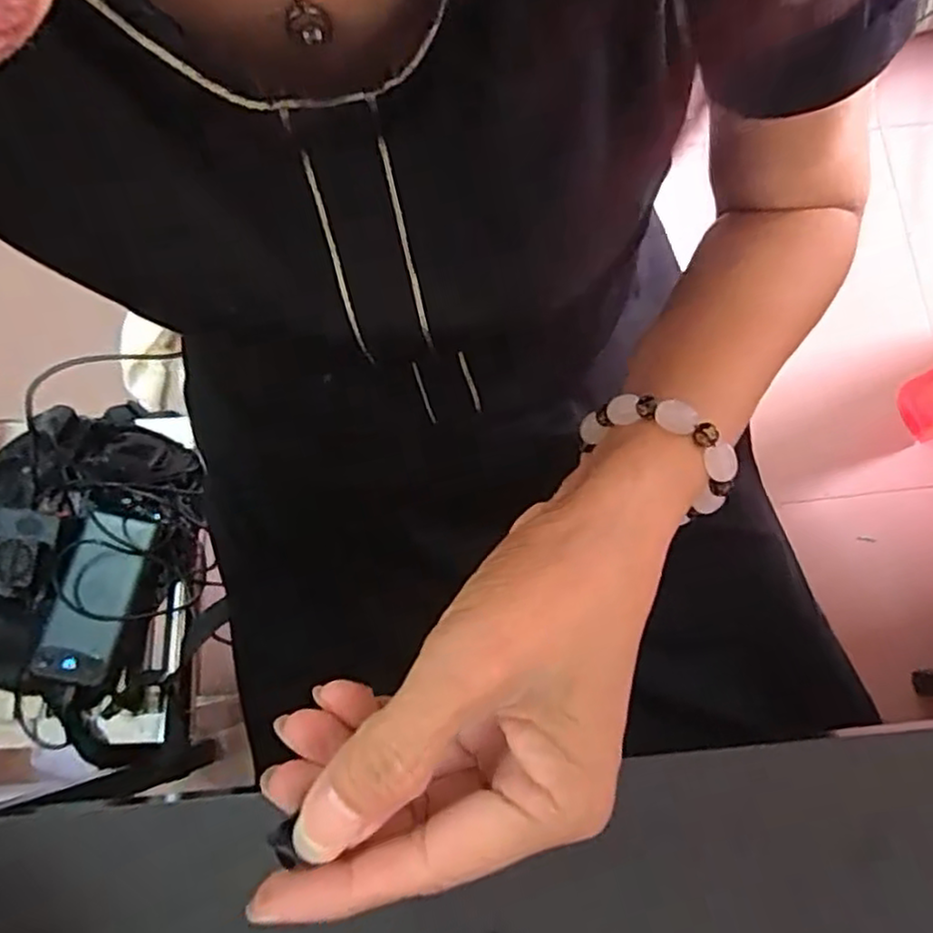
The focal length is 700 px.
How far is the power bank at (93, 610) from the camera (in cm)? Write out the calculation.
Opposite edges: (125, 518), (64, 686)
Actual span ≈ 16.4 cm
Span in pixels = √((125 - 64)² + (686 - 518)²) = 179 px
Distance = focal length × actual span / span in pixels = 700 × 16.4 / 179 = 64.1 cm
